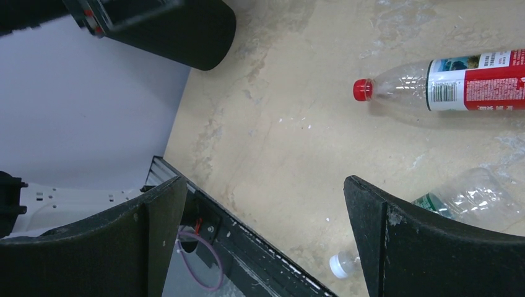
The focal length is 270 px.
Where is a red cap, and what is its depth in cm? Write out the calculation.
Location: (363, 83)
Opposite edges: (362, 79), (362, 101)
Size in pixels = 101 - 79 = 22 px
Physical size ≈ 3.1 cm
Depth = focal length · physical size / size in pixels = 270 · 3.1 / 22 = 38.0 cm
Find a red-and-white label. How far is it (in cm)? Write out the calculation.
Location: (476, 83)
Opposite edges: (475, 55), (476, 109)
Size in pixels = √((476 - 475)² + (109 - 55)²) = 54 px
Physical size ≈ 5.8 cm
Depth = focal length · physical size / size in pixels = 270 · 5.8 / 54 = 29.0 cm
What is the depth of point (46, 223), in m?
0.422
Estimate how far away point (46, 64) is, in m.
0.603
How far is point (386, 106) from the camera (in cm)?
39.9
